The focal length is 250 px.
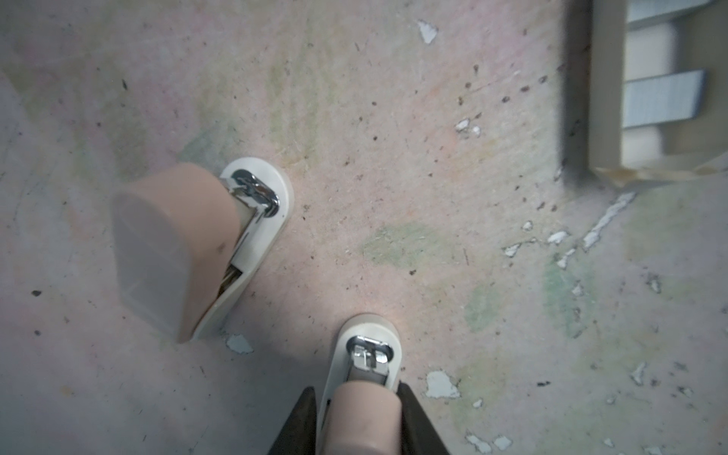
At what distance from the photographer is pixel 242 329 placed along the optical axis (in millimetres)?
118

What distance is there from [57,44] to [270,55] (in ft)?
0.261

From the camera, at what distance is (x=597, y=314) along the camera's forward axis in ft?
0.332

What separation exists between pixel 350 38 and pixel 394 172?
0.043m

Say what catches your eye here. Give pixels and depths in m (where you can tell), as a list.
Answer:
- staples (662, 101)
- smaller stapler (370, 351): 0.103 m

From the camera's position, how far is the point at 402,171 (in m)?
0.094

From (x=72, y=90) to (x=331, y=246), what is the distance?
113 millimetres

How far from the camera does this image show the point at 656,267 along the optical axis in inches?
3.73

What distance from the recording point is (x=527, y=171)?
90 millimetres

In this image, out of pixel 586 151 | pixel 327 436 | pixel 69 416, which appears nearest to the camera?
pixel 327 436

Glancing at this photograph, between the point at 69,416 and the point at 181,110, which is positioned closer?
the point at 181,110

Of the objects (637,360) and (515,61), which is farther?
(637,360)

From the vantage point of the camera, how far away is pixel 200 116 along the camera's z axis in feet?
0.314

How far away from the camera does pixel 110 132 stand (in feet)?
0.328

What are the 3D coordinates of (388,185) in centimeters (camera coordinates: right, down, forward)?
(1.3, -2.2, 9.6)

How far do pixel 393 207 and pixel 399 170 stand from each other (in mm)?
13

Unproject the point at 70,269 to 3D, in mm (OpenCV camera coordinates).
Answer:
(-131, 9, 118)

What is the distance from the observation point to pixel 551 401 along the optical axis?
113 mm
